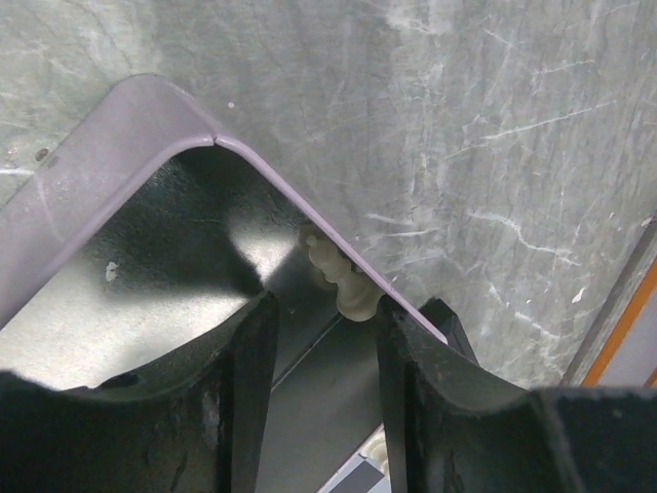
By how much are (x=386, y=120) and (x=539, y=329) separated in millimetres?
213

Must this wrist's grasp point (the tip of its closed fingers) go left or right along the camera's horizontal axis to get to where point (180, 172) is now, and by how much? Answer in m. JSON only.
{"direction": "left", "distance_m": 0.039}

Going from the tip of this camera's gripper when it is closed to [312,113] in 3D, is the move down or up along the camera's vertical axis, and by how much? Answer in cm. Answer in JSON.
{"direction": "up", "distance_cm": 5.9}

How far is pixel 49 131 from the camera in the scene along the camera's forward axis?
105 millimetres

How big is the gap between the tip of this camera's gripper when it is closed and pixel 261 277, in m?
0.024

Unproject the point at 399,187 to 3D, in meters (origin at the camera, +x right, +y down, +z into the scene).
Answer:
(0.027, -0.022, 0.168)

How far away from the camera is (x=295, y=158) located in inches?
5.51

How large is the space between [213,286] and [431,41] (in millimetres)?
107

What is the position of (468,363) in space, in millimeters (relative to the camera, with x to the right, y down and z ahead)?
(28, 23, 87)

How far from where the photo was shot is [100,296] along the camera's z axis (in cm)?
12.8

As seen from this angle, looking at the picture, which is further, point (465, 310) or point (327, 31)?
point (465, 310)

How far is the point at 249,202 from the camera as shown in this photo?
136 millimetres

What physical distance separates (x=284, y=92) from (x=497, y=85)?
8.8 centimetres

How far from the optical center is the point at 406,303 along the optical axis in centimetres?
13.5

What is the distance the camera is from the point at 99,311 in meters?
0.130

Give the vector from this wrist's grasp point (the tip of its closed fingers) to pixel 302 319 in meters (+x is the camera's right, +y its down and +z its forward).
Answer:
(-0.009, 0.010, 0.023)

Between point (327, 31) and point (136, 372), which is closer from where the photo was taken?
point (136, 372)

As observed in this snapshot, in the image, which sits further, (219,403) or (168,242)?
(168,242)

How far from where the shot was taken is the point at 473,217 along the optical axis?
0.653 ft

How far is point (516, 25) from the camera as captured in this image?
15.8cm

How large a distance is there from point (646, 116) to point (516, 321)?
0.444 feet

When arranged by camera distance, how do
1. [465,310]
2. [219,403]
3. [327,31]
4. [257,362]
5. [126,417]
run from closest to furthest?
[126,417] → [219,403] → [257,362] → [327,31] → [465,310]

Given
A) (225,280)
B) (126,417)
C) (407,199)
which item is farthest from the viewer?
(407,199)

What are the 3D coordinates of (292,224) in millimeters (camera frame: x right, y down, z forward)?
(-12, -7, 149)

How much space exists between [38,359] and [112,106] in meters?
0.077

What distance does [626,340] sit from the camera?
0.402 metres

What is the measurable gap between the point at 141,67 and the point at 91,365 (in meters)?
0.089
